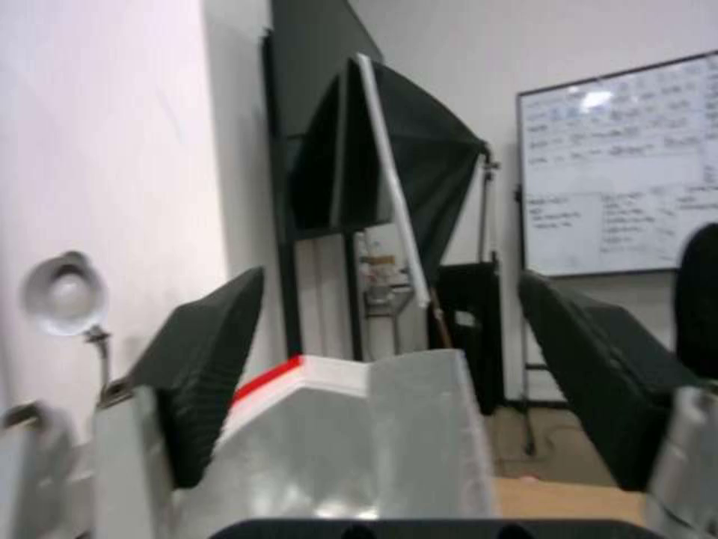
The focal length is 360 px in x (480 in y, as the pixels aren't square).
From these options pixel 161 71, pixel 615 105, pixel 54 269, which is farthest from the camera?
pixel 615 105

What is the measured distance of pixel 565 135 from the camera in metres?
2.121

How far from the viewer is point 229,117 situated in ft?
2.880

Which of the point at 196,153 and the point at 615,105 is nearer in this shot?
the point at 196,153

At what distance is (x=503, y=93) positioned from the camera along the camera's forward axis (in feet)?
7.833

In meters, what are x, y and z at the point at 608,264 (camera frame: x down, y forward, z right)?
(-0.028, 2.119, 1.449)

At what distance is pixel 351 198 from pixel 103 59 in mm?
703

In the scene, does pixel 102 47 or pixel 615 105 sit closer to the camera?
pixel 102 47

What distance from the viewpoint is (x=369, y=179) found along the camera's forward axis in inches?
48.75

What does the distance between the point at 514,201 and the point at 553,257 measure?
39.1 cm

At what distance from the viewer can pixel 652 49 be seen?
2.090 metres

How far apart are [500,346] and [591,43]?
5.027 ft

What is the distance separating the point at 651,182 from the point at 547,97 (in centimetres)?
66.8

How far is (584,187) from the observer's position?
2111 millimetres

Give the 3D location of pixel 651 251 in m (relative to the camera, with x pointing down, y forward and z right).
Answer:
(-0.081, 2.048, 1.650)

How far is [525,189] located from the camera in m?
2.207

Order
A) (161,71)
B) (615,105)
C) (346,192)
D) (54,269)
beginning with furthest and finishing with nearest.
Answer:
(615,105)
(346,192)
(161,71)
(54,269)

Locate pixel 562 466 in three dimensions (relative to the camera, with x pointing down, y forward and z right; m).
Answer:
(0.829, 2.033, 1.127)

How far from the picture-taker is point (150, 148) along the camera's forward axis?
0.877 meters

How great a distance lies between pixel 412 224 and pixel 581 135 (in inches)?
59.68

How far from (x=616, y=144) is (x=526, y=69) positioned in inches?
25.52

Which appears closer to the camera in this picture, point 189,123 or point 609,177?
point 189,123

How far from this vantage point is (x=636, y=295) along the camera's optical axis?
7.630 feet
